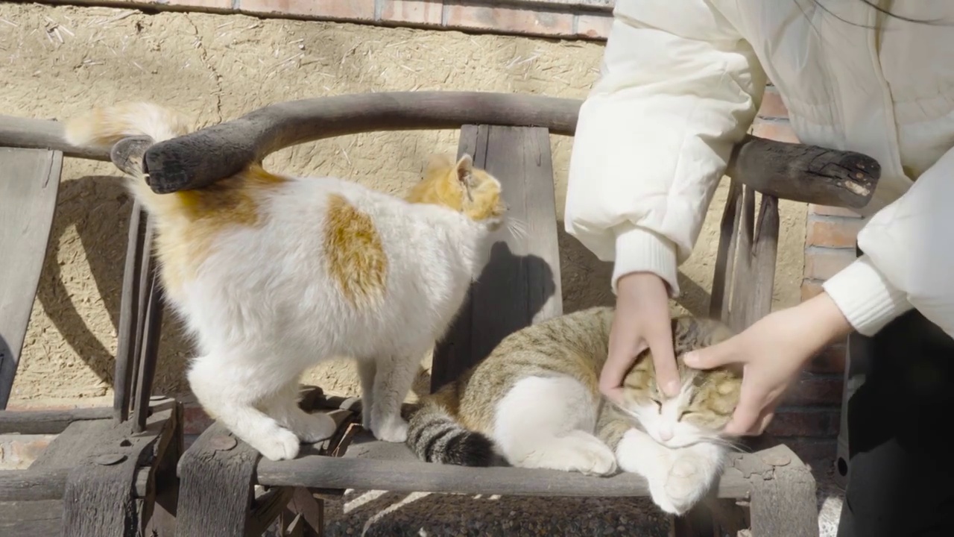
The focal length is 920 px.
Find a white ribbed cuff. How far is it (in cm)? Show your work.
Pixel: (866, 296)
Edge pixels: (835, 274), (894, 318)
Size in pixels = sqrt((894 - 835)^2 + (318 - 274)^2) = 74 px
Physical size: about 7.0 cm
Depth = focal length * physical size / size in pixels = 920 * 7.0 / 74 = 87.0 cm
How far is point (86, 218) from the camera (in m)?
1.50
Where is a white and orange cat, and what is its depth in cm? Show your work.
Pixel: (306, 278)
Edge pixels: (65, 136), (455, 312)
Size in pixels = sqrt((455 - 65)^2 + (312 - 136)^2) = 428 px
Physical size: about 49.0 cm
Depth = focal length * physical size / size in pixels = 920 * 49.0 / 428 = 105.3 cm
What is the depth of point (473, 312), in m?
1.38
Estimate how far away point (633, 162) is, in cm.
101.7
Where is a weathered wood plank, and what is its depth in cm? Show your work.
Pixel: (452, 478)
Edge pixels: (261, 466), (746, 489)
Size in pixels = sqrt((746 - 261)^2 + (489 - 466)^2) = 486 px
Physical size: about 51.3 cm
Depth = focal length * physical size / size in pixels = 920 * 51.3 / 486 = 97.1 cm
